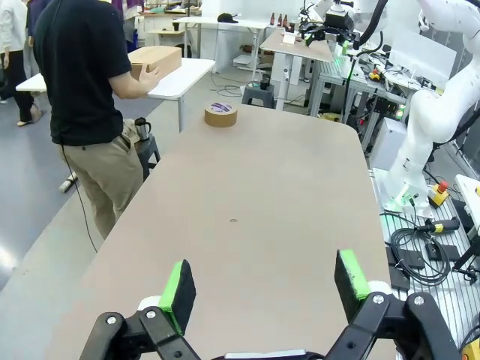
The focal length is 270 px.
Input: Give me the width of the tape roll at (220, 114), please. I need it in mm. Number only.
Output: 104
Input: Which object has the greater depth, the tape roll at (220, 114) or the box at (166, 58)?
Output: box
